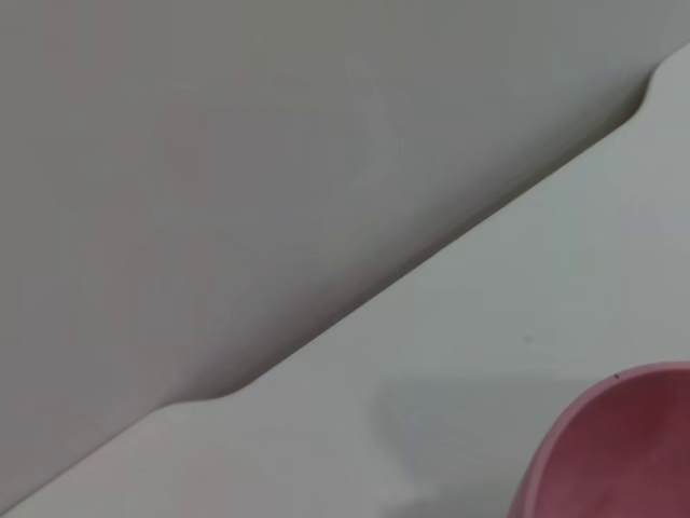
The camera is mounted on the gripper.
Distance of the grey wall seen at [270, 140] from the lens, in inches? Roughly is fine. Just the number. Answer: 13
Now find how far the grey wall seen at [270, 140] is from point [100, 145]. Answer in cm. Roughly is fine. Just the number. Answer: 8
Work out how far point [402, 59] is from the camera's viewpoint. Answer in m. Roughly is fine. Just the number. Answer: 0.33
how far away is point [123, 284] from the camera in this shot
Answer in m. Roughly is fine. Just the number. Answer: 0.33
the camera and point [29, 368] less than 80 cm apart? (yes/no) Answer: Yes.
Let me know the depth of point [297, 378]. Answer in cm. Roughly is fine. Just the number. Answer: 41
